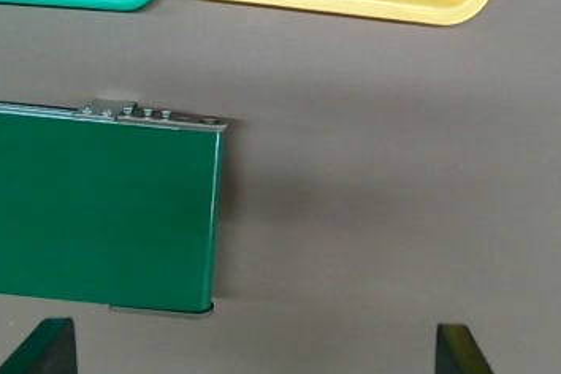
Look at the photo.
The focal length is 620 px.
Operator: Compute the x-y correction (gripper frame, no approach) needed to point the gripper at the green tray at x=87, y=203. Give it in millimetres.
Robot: Go 151mm to the left and 44mm down.
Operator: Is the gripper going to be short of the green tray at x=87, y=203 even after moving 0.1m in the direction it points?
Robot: Yes
